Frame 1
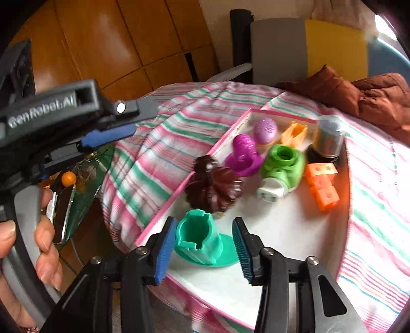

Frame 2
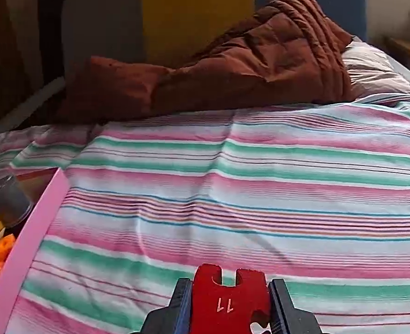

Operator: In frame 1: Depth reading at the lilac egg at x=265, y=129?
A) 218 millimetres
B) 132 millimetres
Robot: A
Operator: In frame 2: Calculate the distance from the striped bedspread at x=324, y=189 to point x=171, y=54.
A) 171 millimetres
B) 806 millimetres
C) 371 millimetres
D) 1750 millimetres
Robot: B
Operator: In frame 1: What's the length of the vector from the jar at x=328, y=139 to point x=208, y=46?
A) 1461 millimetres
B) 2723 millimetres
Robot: A
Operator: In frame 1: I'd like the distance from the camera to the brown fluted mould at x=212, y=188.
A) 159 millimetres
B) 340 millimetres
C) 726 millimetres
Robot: A
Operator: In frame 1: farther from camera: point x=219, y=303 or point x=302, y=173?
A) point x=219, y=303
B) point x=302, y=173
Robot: B
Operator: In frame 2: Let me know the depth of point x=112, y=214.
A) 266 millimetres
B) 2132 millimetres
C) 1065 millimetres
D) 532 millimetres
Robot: A
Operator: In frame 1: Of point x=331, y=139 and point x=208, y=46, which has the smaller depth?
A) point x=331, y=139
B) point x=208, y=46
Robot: A
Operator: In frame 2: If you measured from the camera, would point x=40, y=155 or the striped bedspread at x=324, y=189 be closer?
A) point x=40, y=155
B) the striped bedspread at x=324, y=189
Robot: B
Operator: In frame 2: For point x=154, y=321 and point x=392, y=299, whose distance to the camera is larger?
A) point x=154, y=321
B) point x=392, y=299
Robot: B
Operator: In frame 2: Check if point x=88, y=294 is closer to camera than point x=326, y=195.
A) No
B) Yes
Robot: B
